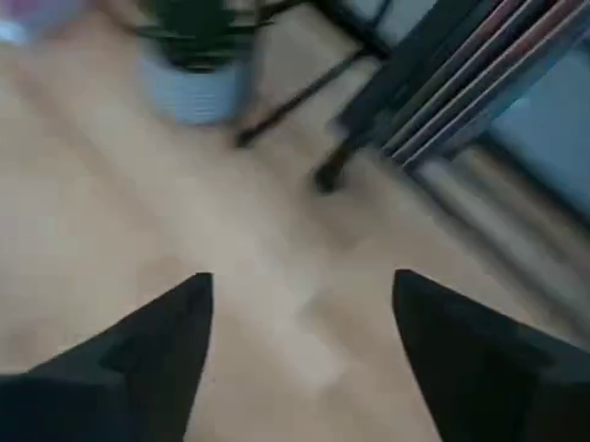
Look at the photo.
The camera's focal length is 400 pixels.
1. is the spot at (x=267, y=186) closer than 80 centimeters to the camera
Yep.
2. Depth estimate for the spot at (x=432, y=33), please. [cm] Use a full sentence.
Seen from the camera, the spot at (x=432, y=33) lies at a depth of 20.3 centimeters.
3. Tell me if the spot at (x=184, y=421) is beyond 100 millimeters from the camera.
Nope.
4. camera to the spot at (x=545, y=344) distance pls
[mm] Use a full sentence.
In this image, the depth of the spot at (x=545, y=344) is roughly 67 millimeters.
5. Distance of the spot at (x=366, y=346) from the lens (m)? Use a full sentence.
The camera sees the spot at (x=366, y=346) at a depth of 0.324 meters.
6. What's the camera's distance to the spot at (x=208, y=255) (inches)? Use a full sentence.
The spot at (x=208, y=255) appears at a camera distance of 12.5 inches.
